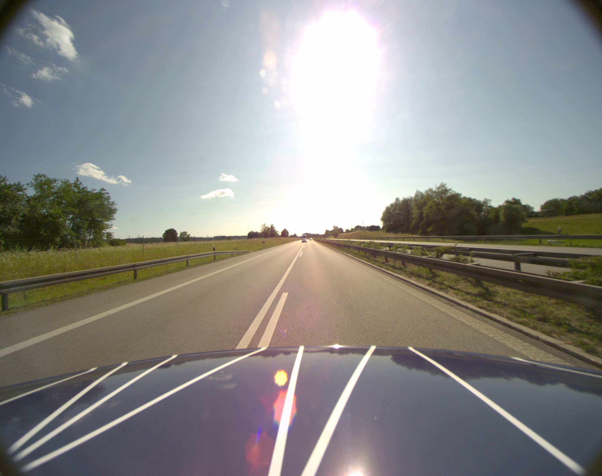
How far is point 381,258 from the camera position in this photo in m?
10.7

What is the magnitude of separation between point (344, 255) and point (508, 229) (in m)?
94.3

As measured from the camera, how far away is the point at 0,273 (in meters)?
9.18

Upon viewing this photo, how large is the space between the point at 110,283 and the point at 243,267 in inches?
243

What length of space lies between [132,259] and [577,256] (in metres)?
25.9

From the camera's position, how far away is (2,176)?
83.9 feet

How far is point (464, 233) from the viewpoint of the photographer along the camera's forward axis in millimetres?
60046

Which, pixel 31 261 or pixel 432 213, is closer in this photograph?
pixel 31 261

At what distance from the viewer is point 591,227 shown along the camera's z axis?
254 ft

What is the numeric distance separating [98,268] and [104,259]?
259 cm

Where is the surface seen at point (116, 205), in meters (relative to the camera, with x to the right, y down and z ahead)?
(-38.13, -7.06, 43.42)

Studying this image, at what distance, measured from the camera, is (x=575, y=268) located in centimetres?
379

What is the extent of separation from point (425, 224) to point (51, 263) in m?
78.4

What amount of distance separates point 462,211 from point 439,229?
1130cm

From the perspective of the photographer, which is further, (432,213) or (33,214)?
(432,213)

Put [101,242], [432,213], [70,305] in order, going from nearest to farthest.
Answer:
[70,305] < [101,242] < [432,213]

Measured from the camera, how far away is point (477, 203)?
7847cm

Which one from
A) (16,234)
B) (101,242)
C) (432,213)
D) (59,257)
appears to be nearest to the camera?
(59,257)

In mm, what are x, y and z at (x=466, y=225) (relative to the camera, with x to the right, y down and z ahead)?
(46823, -4350, 60283)

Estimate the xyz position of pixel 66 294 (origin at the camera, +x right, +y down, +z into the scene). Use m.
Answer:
(-9.19, 2.10, 8.25)

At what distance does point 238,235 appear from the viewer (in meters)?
44.4

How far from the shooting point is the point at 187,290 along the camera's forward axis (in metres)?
7.38

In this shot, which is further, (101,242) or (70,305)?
(101,242)
